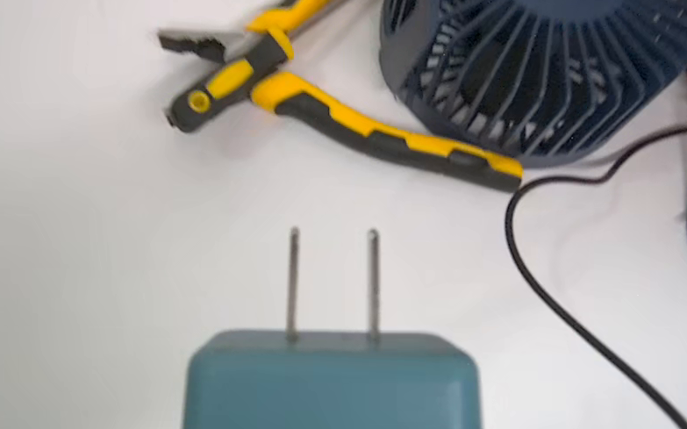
* **viewer distance to pixel x=325, y=425:** 3.1 inches.
* **camera-to-pixel x=379, y=53 distance:** 10.5 inches.
* **distance from pixel x=12, y=282 to pixel x=178, y=174:** 3.1 inches.
* **distance from camera to pixel x=446, y=109:** 9.9 inches.
